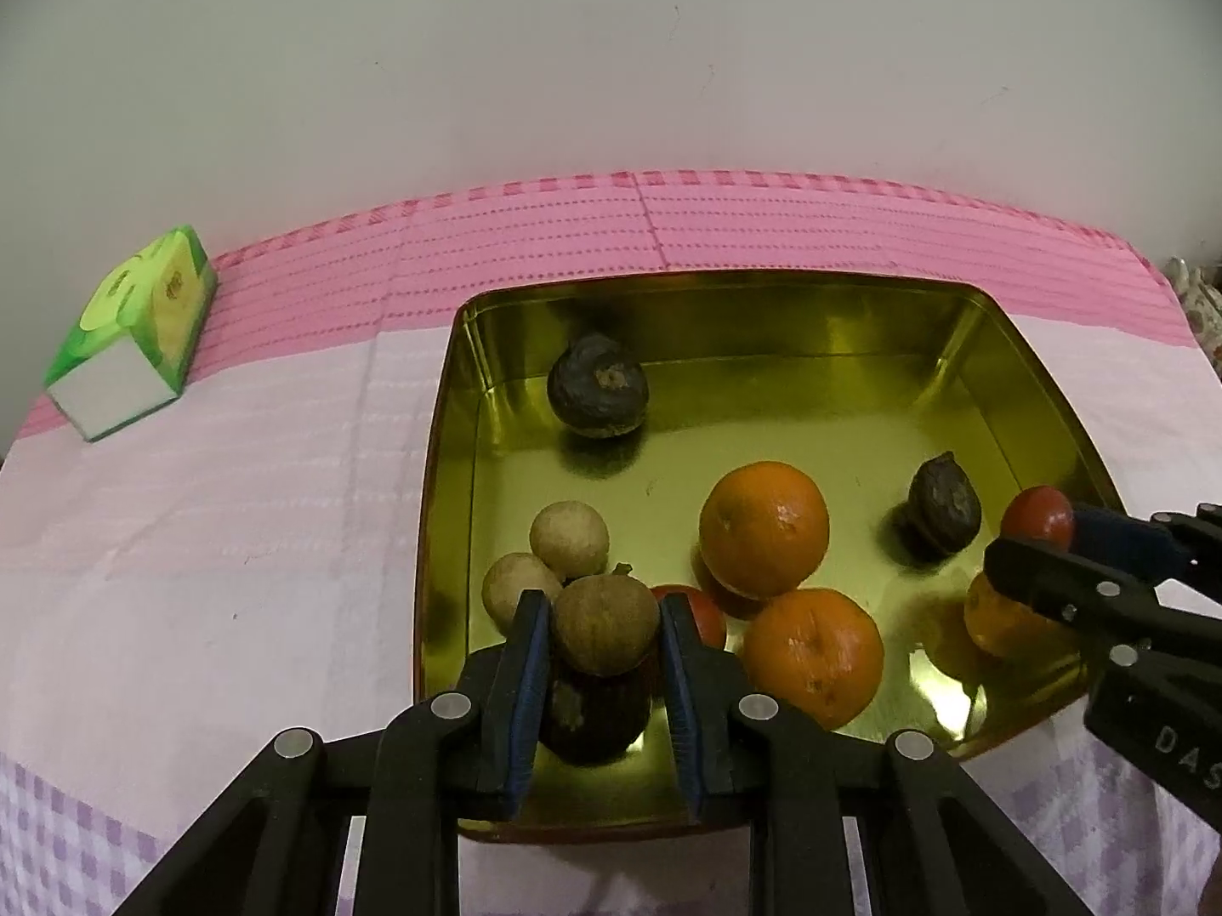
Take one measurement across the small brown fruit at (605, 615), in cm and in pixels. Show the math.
True span: about 2.3 cm
Endpoints: (599, 574), (615, 675)
Apparent span = sqrt((615 - 599)^2 + (675 - 574)^2) = 102 px
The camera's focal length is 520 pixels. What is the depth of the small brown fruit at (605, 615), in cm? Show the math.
Distance = focal length * true span / apparent span = 520 * 2.3 / 102 = 11.7 cm
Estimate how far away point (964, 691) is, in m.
0.14
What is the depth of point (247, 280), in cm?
30.3
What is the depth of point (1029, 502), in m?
0.12
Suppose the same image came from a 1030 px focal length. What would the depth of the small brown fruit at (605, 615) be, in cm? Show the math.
Distance = focal length * true span / apparent span = 1030 * 2.3 / 102 = 23.2 cm
